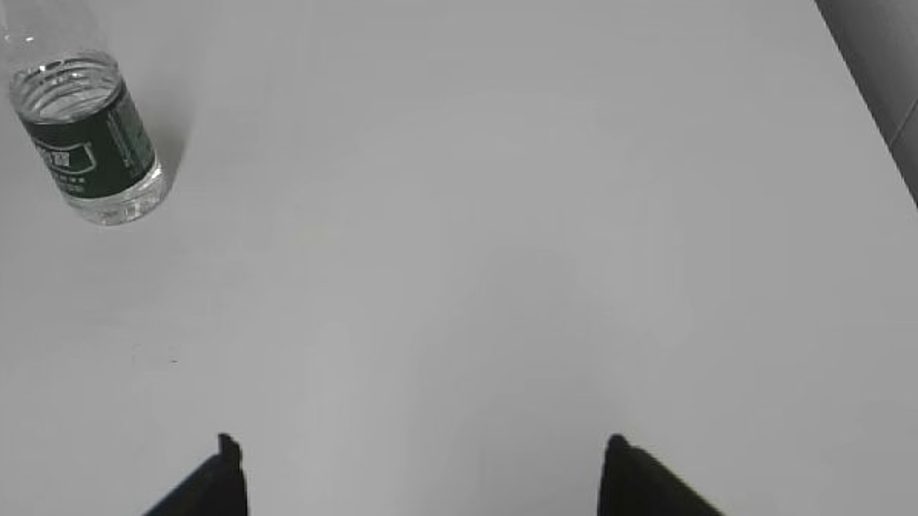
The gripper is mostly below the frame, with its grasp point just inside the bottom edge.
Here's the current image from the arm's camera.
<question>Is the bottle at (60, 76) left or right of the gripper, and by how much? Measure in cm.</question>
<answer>17.7 centimeters to the left.</answer>
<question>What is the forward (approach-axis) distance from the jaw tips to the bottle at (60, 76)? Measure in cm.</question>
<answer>30.9 centimeters.</answer>
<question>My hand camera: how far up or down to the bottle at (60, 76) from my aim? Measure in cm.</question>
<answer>3.6 centimeters up.</answer>
